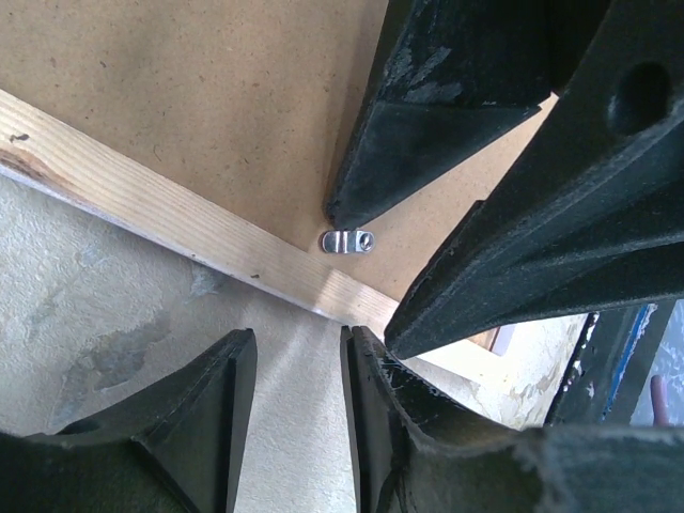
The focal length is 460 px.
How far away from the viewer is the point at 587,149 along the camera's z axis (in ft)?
0.23

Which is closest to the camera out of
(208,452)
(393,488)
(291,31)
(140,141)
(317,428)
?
(393,488)

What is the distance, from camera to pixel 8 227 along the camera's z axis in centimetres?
10.6

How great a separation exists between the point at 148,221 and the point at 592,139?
92 mm

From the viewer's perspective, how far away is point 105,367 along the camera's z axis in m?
0.12

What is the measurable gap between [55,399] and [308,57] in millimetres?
121

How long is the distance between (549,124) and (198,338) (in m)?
0.11

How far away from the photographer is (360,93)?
0.503 ft

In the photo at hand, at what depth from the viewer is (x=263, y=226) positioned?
0.14 meters

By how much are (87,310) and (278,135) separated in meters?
0.07

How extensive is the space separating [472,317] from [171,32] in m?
0.10

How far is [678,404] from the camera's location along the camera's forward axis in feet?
1.39

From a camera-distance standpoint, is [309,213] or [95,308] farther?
[309,213]

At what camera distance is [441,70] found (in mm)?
119

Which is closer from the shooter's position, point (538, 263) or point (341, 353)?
point (538, 263)

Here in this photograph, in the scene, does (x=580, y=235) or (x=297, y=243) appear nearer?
(x=580, y=235)

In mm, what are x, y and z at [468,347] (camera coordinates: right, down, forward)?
(53, 38, 195)

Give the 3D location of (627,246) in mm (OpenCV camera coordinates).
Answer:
(54, -2, 89)

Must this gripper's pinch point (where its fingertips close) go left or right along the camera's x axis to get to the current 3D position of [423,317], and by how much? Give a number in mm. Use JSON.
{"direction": "right", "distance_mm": 32}

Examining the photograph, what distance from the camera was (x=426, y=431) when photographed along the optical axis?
0.07 metres

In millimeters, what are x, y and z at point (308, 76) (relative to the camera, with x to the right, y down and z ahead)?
(-10, -55, 140)

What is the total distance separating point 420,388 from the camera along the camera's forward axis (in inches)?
3.69

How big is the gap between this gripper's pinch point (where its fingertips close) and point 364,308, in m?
0.03

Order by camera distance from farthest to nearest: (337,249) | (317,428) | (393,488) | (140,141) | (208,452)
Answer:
(317,428)
(337,249)
(140,141)
(208,452)
(393,488)

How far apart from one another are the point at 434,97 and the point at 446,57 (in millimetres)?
11

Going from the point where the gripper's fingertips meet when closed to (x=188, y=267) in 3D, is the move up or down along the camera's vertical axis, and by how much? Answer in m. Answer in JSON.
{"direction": "up", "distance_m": 0.023}

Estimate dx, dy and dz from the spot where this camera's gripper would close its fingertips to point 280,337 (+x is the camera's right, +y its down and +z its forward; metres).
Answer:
(-0.008, 0.002, 0.012)
